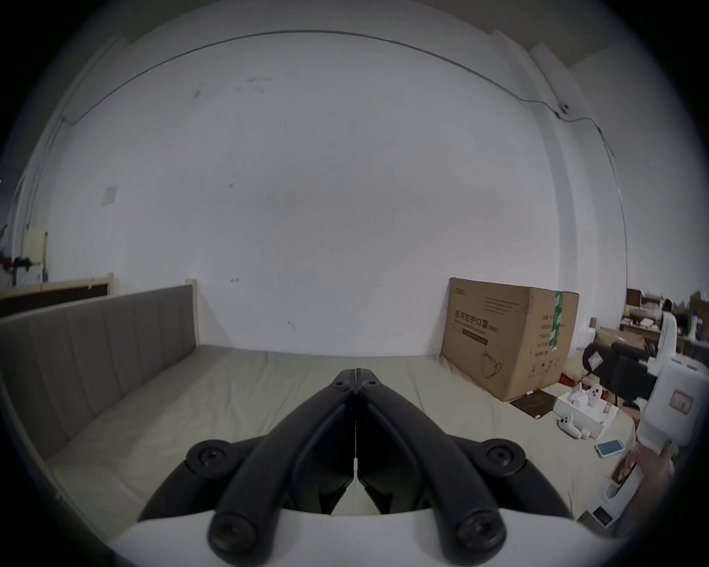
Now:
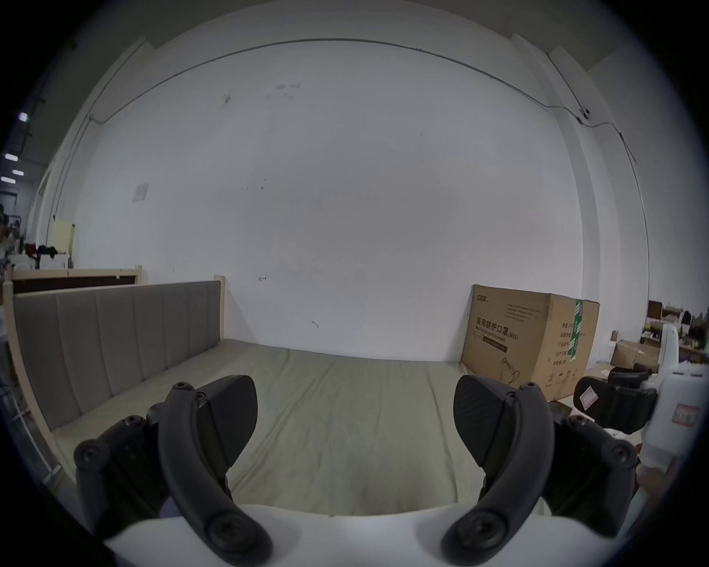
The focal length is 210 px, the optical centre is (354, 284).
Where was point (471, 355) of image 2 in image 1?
[451, 348]
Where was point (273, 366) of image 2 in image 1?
[251, 371]
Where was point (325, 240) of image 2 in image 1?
[298, 237]
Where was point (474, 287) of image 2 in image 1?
[451, 280]
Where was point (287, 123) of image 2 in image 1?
[258, 117]
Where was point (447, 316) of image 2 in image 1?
[425, 311]
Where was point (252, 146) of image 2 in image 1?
[221, 142]
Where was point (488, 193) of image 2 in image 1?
[464, 186]
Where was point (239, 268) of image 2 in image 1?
[211, 270]
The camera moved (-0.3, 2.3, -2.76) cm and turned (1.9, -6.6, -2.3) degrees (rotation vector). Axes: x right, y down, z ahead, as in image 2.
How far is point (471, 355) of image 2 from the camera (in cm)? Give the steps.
Same point in image 1: (451, 348)
Lens distortion: too large to triangulate
Depth by eye ≈ 108.6 cm
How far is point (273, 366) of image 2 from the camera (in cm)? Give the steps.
Same point in image 1: (251, 371)
Lens distortion: too large to triangulate
Depth by eye ≈ 89.5 cm
